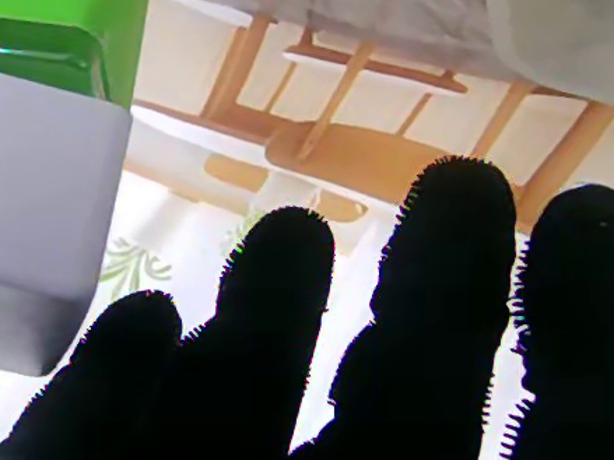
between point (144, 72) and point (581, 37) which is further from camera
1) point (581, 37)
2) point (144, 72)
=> 2)
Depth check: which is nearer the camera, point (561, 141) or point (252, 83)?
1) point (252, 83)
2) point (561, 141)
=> 2)
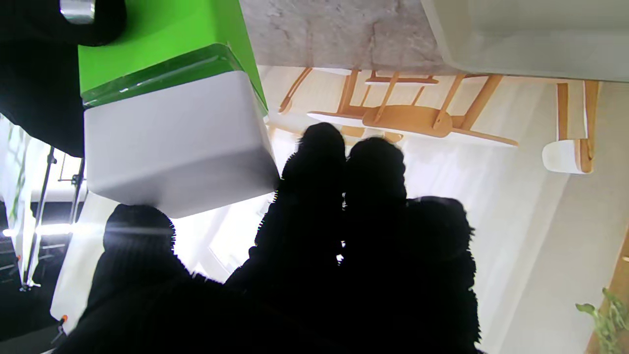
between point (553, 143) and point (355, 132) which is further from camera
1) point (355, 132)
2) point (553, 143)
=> 1)
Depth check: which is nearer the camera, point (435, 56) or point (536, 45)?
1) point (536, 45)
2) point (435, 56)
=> 1)
